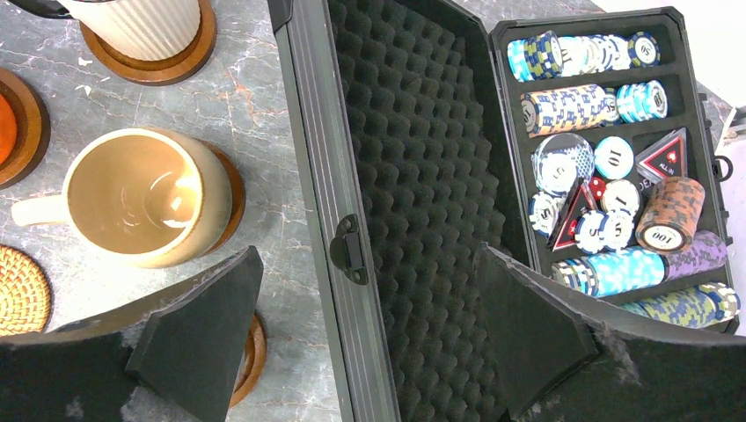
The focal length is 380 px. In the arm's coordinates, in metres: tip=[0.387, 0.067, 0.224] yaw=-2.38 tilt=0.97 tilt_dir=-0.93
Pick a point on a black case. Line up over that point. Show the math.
Black case: pixel (338, 228)
Where the gripper would land: (357, 252)
Gap right in the image ≈ -0.008 m
Gap up in the image ≈ 0.012 m
Image right, in the arm's axes = (cos(yaw), sin(yaw)) = (cos(-2.38), sin(-2.38)) = (-0.724, -0.690)
Image up, in the arm's axes = (-sin(yaw), cos(yaw)) = (0.690, -0.724)
Move = gap right × image right + gap up × image up = -0.008 × (-0.724, -0.690) + 0.012 × (0.690, -0.724) = (0.014, -0.003) m
Goal = tip + move = (0.387, 0.067) + (0.014, -0.003) = (0.401, 0.064) m
Distance to move = √(0.014² + (-0.003)²) = 0.014 m
Lined up before the move (within 0.02 m)? 0.014 < 0.02, so yes
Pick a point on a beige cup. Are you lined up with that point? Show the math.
Beige cup: pixel (143, 201)
Where the gripper would land: (357, 252)
Gap right in the image ≈ -0.152 m
Gap up in the image ≈ 0.036 m
Image right, in the arm's axes = (cos(yaw), sin(yaw)) = (cos(-2.38), sin(-2.38)) = (-0.724, -0.690)
Image up, in the arm's axes = (-sin(yaw), cos(yaw)) = (0.690, -0.724)
Move = gap right × image right + gap up × image up = -0.152 × (-0.724, -0.690) + 0.036 × (0.690, -0.724) = (0.135, 0.079) m
Goal = tip + move = (0.387, 0.067) + (0.135, 0.079) = (0.522, 0.146) m
Distance to move = √(0.135² + 0.079²) = 0.156 m
Lined up (within 0.02 m)? 0.156 ≥ 0.02, so no
